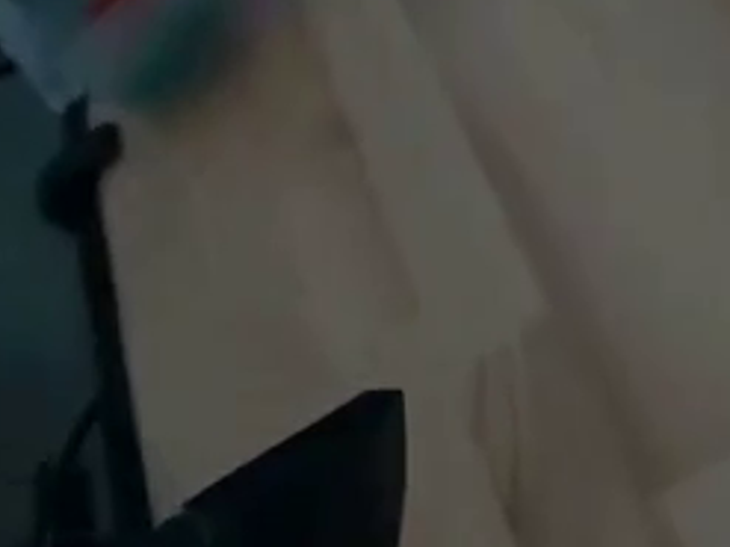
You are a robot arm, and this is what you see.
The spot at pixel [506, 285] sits 357 mm from the camera.
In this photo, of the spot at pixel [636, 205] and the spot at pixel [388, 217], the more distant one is the spot at pixel [388, 217].
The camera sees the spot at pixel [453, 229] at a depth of 383 mm.
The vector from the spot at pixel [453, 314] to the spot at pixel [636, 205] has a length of 81 mm.
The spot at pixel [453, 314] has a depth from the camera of 367 mm.
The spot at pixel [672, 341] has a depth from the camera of 307 mm.
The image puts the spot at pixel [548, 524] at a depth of 311 mm.
